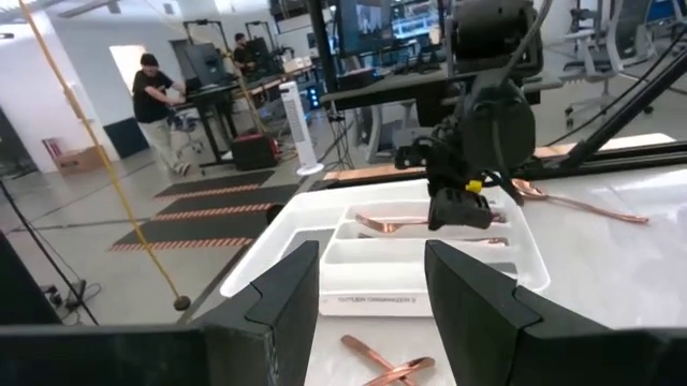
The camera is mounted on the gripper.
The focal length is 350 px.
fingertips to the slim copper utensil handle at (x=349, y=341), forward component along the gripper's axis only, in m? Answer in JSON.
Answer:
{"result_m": 0.211}
